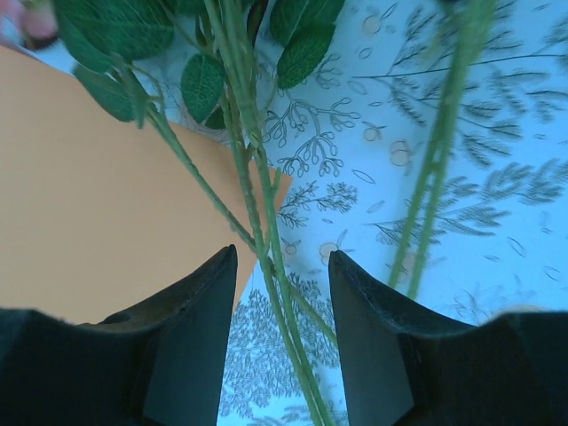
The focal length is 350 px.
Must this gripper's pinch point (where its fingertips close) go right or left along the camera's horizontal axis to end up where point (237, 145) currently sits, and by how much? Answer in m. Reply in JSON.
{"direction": "left", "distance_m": 0.023}

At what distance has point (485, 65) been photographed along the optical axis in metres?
0.17

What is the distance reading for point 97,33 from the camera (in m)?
0.13

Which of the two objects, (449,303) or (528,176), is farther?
(449,303)

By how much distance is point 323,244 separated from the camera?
20.6 cm

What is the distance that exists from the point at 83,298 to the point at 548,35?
31.3 cm

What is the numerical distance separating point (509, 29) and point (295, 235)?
151 millimetres

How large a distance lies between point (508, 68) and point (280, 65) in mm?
114

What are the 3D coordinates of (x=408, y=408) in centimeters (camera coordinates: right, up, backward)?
(2.2, -3.5, -6.1)

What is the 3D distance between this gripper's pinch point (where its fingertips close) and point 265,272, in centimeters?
6.0

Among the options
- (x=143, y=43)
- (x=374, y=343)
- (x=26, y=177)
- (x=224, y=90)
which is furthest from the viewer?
(x=26, y=177)

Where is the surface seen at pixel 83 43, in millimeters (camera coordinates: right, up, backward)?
(-79, 66, -135)

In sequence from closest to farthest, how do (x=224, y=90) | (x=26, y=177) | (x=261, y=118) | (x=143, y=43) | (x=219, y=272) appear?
(x=219, y=272)
(x=143, y=43)
(x=224, y=90)
(x=261, y=118)
(x=26, y=177)

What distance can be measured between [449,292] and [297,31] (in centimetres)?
16.5

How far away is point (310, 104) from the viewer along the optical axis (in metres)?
0.19

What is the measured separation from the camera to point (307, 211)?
204 millimetres

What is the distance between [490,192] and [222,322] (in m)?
0.15

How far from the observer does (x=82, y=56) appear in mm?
141

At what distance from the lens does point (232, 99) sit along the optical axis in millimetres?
168

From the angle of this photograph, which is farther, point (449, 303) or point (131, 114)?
point (449, 303)

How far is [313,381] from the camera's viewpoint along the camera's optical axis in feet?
0.74

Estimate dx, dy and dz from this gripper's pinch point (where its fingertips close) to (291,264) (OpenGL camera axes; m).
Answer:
(0.005, -0.013, -0.063)

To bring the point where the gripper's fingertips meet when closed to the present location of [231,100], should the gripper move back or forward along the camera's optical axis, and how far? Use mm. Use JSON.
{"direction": "forward", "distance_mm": 20}

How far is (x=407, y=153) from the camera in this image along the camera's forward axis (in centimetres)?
18.8

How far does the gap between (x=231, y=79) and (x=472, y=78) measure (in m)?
0.12

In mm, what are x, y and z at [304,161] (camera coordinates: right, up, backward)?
(11, 28, -198)
